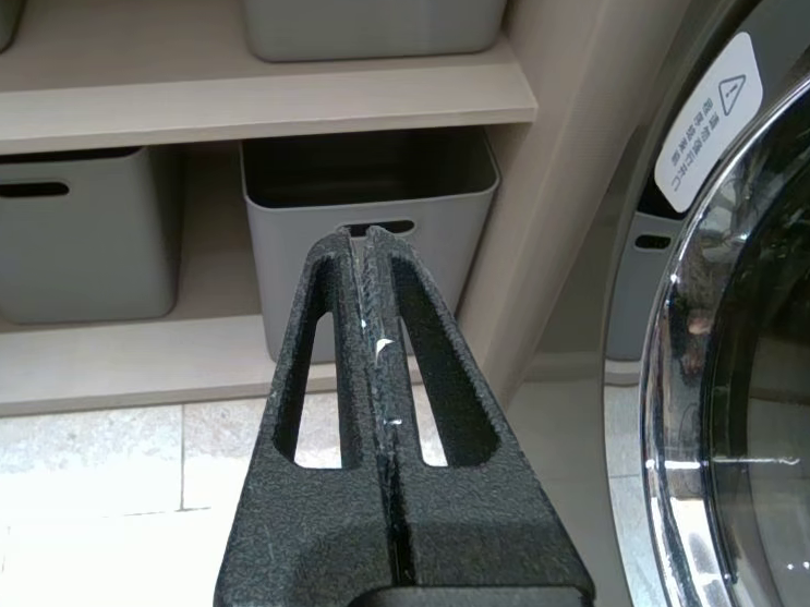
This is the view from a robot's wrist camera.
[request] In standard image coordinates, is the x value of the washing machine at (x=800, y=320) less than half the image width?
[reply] no
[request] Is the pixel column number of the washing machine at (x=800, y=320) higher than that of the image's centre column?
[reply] yes
